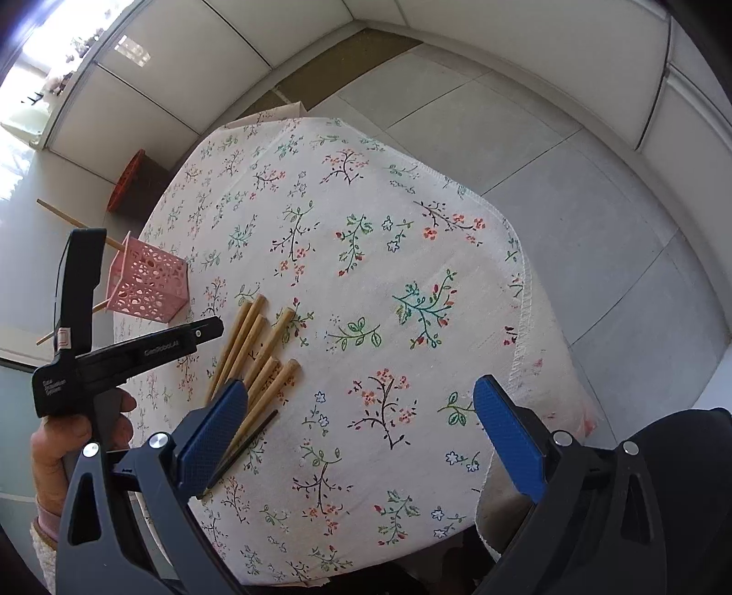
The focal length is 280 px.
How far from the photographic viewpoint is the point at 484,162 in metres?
0.463

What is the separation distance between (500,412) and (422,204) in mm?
174

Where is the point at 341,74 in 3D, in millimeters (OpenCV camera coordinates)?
(-69, -771, 721)

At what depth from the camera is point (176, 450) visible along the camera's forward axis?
0.203 ft

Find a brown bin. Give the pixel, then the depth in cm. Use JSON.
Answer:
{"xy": [133, 179], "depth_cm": 64.2}

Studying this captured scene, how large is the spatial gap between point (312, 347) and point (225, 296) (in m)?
0.129

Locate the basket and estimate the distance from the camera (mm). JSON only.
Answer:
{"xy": [149, 284], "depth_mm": 259}

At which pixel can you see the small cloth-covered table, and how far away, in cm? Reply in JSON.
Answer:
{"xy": [411, 274], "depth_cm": 19.7}

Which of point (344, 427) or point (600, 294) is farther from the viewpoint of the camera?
point (600, 294)

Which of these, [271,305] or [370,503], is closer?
[370,503]

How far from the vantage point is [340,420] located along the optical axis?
195mm

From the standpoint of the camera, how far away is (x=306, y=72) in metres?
0.815

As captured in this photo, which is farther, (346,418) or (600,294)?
(600,294)

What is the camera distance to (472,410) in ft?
0.522

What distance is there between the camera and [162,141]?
2.598ft

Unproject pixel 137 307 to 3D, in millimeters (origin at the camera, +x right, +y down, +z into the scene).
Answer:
(-280, 6, 271)

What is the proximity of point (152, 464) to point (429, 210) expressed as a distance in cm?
22.8

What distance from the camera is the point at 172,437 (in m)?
0.066

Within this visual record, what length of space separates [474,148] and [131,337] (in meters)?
0.758

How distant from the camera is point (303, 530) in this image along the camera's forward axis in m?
0.184
